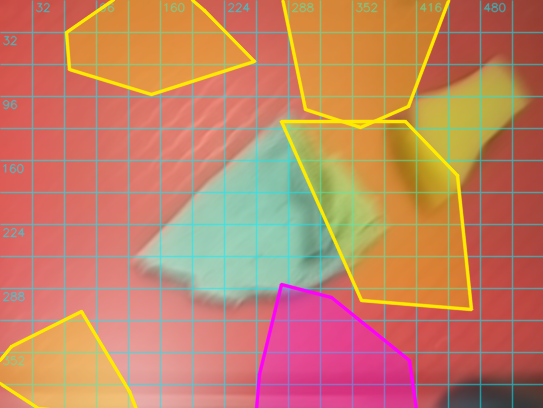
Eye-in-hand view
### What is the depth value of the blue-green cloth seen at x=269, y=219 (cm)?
Somewhere near 28.6 cm.

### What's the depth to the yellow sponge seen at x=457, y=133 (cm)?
About 28.2 cm.

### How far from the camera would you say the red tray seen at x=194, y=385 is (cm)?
Roughly 27.4 cm from the viewpoint.

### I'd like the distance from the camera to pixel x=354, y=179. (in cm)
The depth is 29.0 cm.

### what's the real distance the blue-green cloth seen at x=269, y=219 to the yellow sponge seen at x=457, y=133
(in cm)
Straight line: 8.8 cm.

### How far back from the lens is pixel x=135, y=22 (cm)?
30.3 cm or so.

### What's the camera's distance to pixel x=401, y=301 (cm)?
The camera is 29.6 cm from pixel x=401, y=301.

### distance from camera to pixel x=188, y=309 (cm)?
Looks like 28.4 cm.

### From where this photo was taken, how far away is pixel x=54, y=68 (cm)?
It's about 29.6 cm away.

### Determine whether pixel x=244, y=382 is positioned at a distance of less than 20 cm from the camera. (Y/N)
N

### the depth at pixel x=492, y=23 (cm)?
Roughly 32.3 cm.

